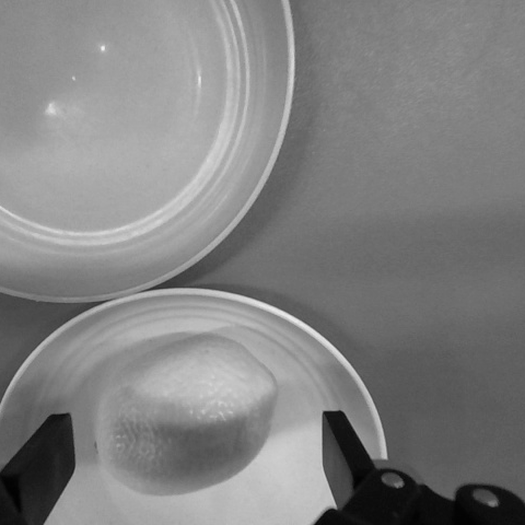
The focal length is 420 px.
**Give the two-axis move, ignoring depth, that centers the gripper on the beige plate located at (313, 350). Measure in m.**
right 0.053, up 0.014

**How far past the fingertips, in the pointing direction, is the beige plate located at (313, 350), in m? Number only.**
0.041

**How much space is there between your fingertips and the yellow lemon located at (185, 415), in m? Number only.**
0.006

